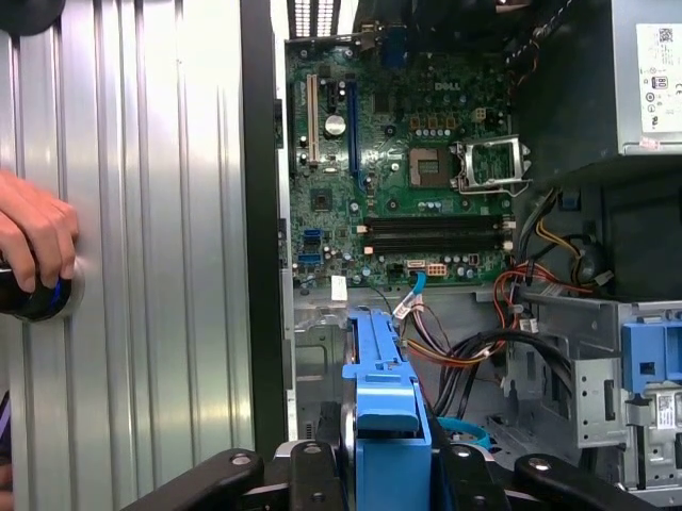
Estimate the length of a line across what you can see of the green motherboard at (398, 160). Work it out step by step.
Real size ≈ 21.9 cm
Edge pixels: (398, 69), (400, 283)
Size in pixels = sqrt((400 - 398)^2 + (283 - 69)^2) = 214 px
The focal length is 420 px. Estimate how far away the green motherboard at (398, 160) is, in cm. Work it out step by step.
Depth = focal length * real size / size in pixels = 420 * 21.9 / 214 = 43.0 cm
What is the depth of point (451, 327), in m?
0.44
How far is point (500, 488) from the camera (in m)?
0.09
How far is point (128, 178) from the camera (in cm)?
42.3
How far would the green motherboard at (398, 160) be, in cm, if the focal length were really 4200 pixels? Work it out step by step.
Depth = focal length * real size / size in pixels = 4200 * 21.9 / 214 = 429.8 cm
